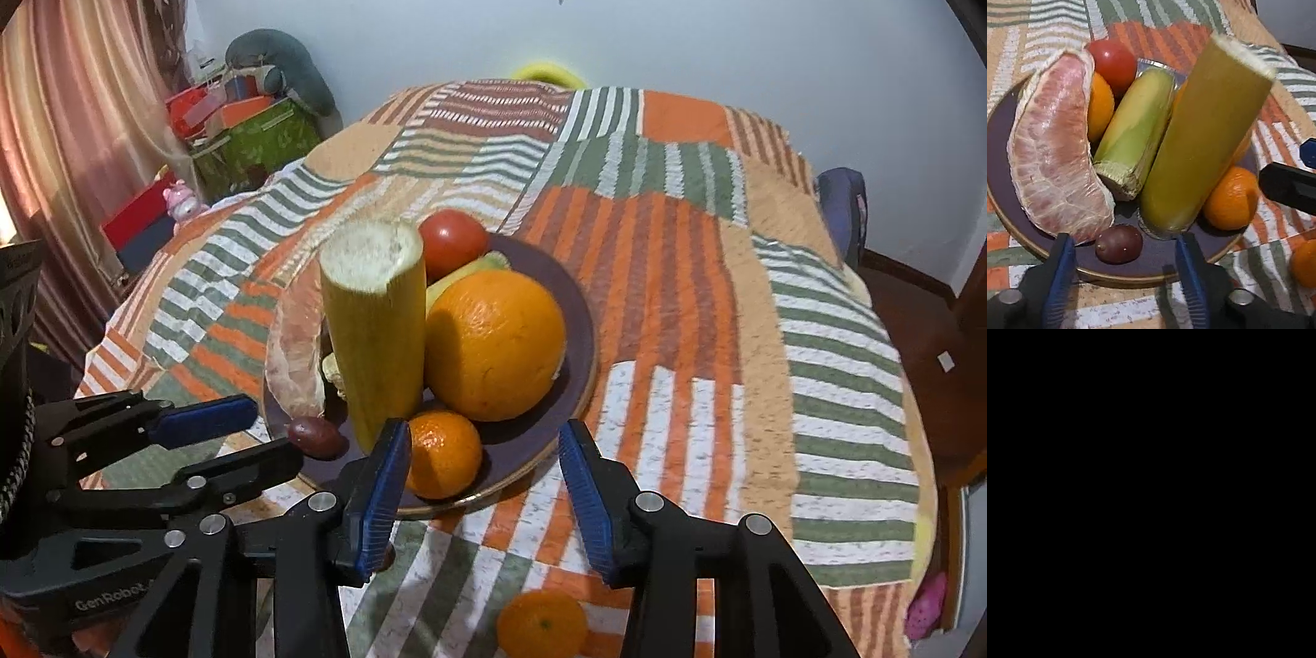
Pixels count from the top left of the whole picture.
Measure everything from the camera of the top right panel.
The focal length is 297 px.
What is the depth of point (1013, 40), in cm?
29.1
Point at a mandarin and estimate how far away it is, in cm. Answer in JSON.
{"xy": [1231, 197], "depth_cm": 15.4}
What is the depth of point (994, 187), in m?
0.155
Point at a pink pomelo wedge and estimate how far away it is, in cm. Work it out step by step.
Location: (1054, 154)
Edge pixels: (1007, 155), (1089, 144)
Size in pixels = √((1089 - 1007)² + (155 - 144)²) = 83 px
True size ≈ 4.3 cm
Depth = focal length · true size / size in pixels = 297 · 4.3 / 83 = 15.4 cm
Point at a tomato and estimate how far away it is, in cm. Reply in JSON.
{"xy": [1113, 63], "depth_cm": 20.9}
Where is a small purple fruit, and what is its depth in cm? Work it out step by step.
Location: (1119, 243)
Edge pixels: (1094, 244), (1143, 244)
Size in pixels = 1143 - 1094 = 49 px
True size ≈ 2.6 cm
Depth = focal length · true size / size in pixels = 297 · 2.6 / 49 = 15.8 cm
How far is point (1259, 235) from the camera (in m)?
0.181
